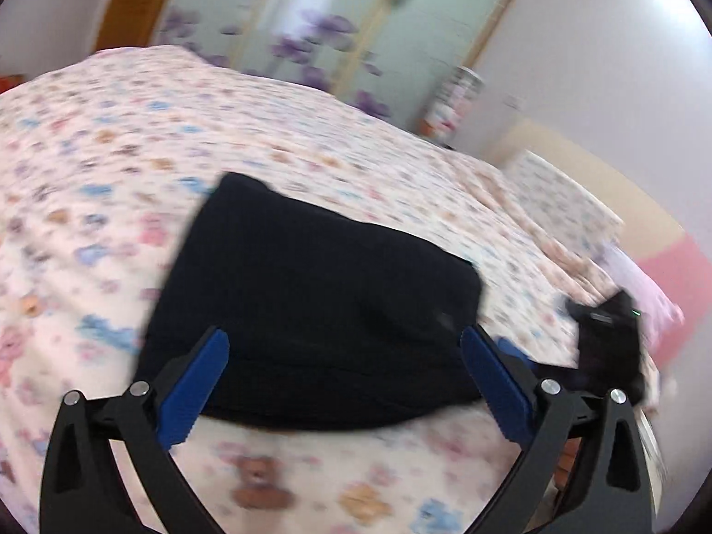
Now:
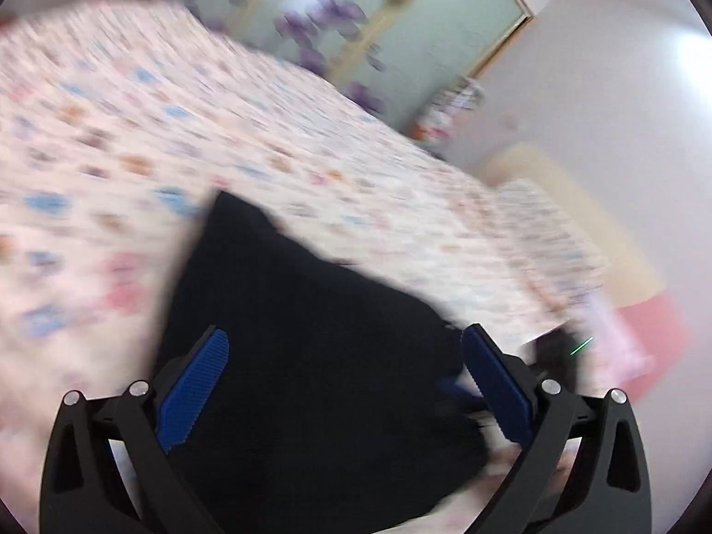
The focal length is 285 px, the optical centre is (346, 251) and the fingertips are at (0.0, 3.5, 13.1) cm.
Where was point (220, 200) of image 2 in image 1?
[225, 178]
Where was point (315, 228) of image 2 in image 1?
[309, 198]
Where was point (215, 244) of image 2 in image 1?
[220, 212]
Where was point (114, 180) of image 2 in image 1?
[146, 174]
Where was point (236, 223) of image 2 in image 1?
[238, 191]
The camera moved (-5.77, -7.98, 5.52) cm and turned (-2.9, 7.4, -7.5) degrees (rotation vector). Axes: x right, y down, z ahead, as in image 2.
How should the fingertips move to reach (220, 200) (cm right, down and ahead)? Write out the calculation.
Match in image 1: (225, 178)
Lens distortion: too large to triangulate
Depth by eye ≈ 23.7 cm
Right of the camera ≈ -11.4 cm
Down from the camera ≈ -4.5 cm
Offset = (right, down, depth) - fingertips = (-11.4, -4.5, 23.7) - (0.0, 3.5, 13.1) = (-11.4, -8.0, 10.6) cm
Between the fingers? no
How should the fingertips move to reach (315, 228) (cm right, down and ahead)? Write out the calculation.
Match in image 1: (309, 198)
Lens distortion: small
Corrected for the turn = (309, 198) rotated by (2.9, -7.4, 7.5) degrees = (279, 174)
Disparity in y = 174 - 228 = -54 px
Pixels from centre = 174 - 251 = -77 px
Depth = (focal length × move down - pixels from centre × move ahead) / disparity = (285 × (-7.98) - (-77) × 5.52) / (-54) = (-2274.3 - (-425.04)) / (-54) = -1849.26 / (-54) = 34.2 cm
Right of the camera = (x - centre x) × depth / focal length = (315 - 346) × 34.2 / 285 = -3.7 cm
Down from the camera = (y - centre y) × depth / focal length = (228 - 251) × 34.2 / 285 = -2.8 cm
Offset = (right, down, depth) - fingertips = (-3.7, -2.8, 34.2) - (0.0, 3.5, 13.1) = (-3.7, -6.3, 21.1) cm
Between the fingers? no
